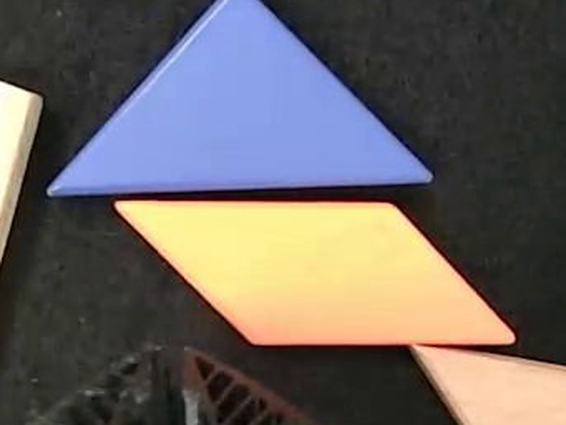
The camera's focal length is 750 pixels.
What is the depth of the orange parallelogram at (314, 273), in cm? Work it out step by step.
Physical size ≈ 2.6 cm
Endpoints: (314, 344), (315, 201)
Size in pixels = sqrt((315 - 314)^2 + (344 - 201)^2) = 143 px
Distance = focal length * physical size / size in pixels = 750 * 2.6 / 143 = 13.6 cm
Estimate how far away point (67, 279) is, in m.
0.141
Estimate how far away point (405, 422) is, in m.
0.148
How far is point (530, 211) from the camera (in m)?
0.143
